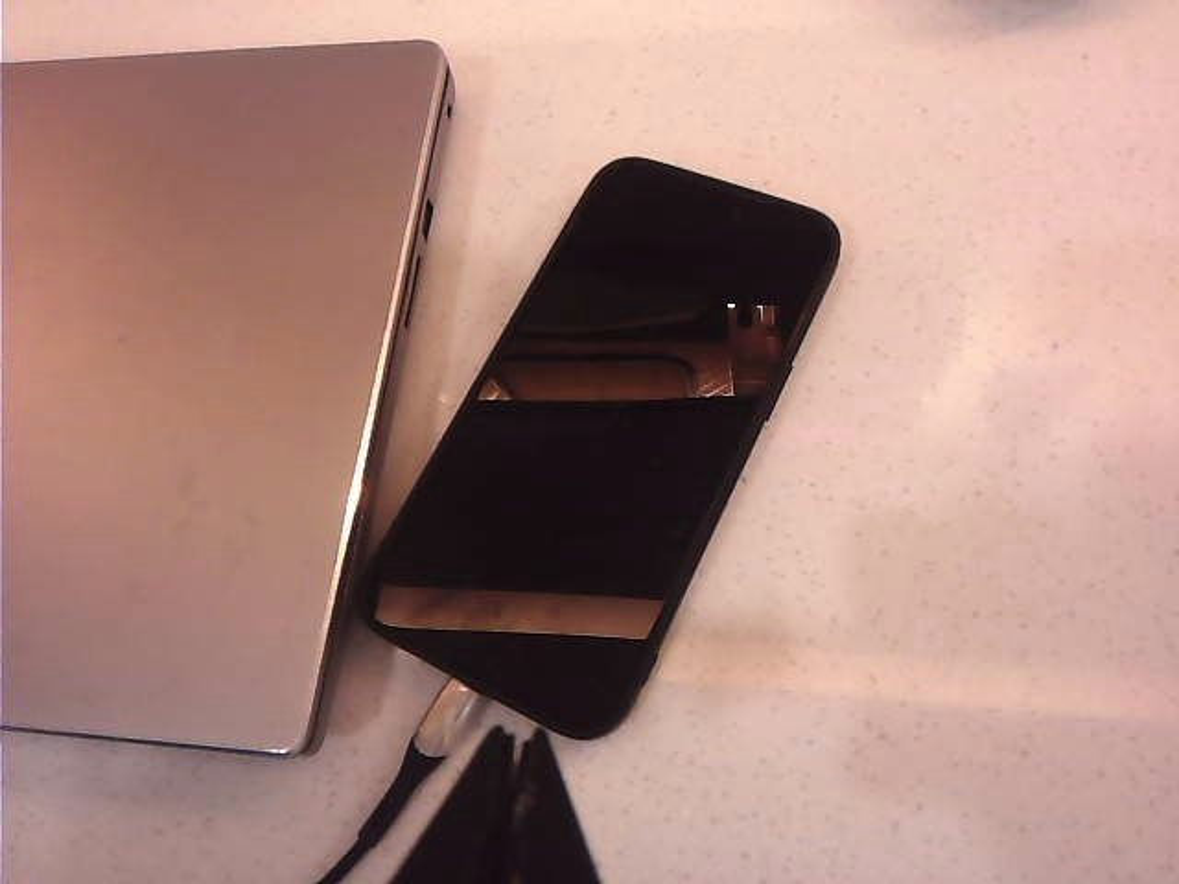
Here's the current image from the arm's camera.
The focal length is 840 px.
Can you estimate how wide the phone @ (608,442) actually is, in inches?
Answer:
Approx. 3.2 inches
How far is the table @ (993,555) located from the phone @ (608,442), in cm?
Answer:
Approx. 10.4 centimetres
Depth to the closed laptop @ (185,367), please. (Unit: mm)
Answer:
Approx. 246 millimetres
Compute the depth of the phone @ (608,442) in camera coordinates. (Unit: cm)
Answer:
Approx. 23.3 centimetres
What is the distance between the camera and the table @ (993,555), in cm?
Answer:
Approx. 21.6 centimetres
